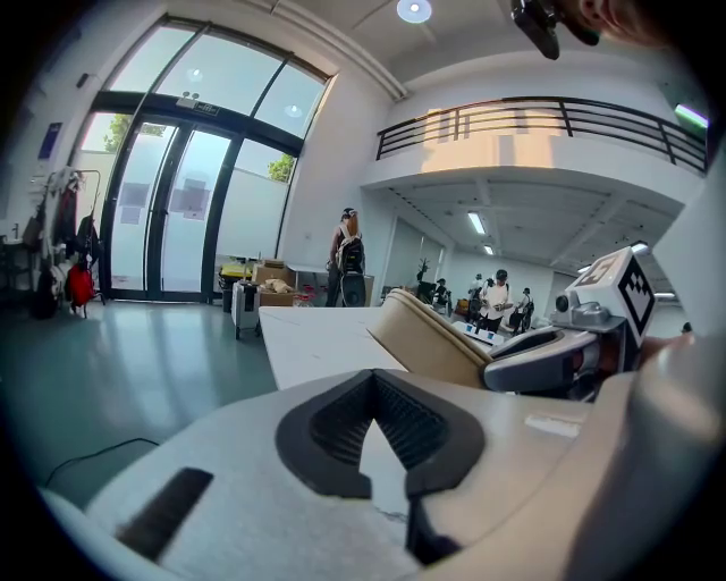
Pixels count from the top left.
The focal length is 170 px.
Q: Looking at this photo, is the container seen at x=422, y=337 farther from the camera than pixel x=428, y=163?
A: no
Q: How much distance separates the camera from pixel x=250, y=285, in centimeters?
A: Around 148.3 cm.
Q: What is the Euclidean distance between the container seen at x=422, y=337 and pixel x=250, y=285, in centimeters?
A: Looks like 179.0 cm.
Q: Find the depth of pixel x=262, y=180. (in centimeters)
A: Estimated at 209.5 cm.
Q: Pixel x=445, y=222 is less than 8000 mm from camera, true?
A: yes
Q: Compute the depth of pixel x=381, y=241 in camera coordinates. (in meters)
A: I'd say 3.735 m.
